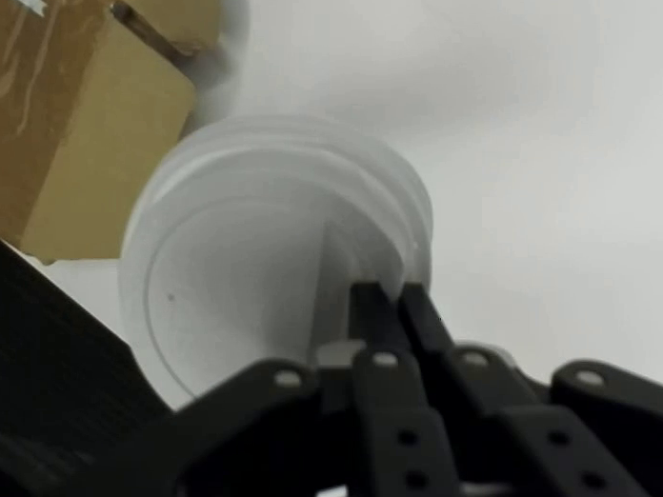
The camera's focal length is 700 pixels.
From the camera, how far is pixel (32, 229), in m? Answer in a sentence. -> The range from the camera to pixel (32, 229) is 0.280 meters.
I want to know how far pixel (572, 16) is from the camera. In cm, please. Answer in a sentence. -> Relative to the camera, pixel (572, 16) sits at a depth of 26.7 centimeters.
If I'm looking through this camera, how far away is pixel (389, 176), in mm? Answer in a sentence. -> From the lens, pixel (389, 176) is about 168 millimeters away.
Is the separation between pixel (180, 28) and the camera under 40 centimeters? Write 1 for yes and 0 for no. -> 1
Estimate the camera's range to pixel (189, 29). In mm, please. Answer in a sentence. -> Pixel (189, 29) sits 249 millimeters from the camera.
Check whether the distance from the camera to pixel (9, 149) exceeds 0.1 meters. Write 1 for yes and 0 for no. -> 1
